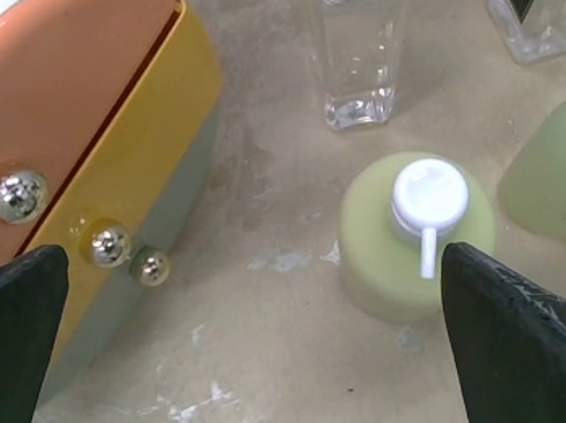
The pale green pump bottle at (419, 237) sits 12 centimeters from the gripper's fingertips.
